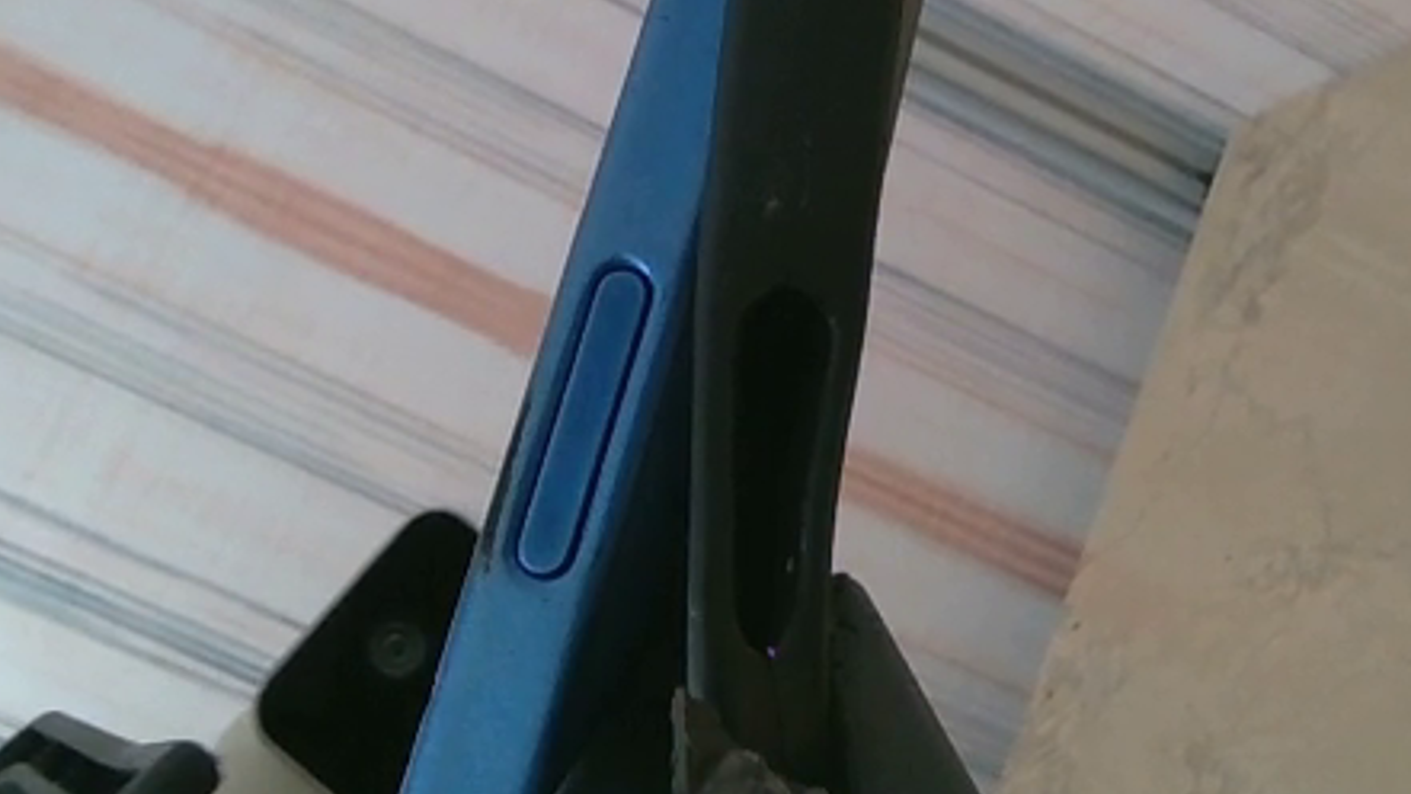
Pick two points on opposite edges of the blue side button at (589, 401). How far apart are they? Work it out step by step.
Real span ≈ 2.0 cm
Edge pixels: (537, 573), (629, 270)
Span in the image = √((629 - 537)² + (573 - 270)²) = 317 px
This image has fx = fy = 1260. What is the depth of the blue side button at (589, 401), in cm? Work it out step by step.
Distance = focal length · real span / span in the image = 1260 · 2.0 / 317 = 7.9 cm
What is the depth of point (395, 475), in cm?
67.8
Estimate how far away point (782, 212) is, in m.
0.070
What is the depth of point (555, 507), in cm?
8.0
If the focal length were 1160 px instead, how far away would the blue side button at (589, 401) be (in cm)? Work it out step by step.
Distance = focal length · real span / span in the image = 1160 · 2.0 / 317 = 7.3 cm
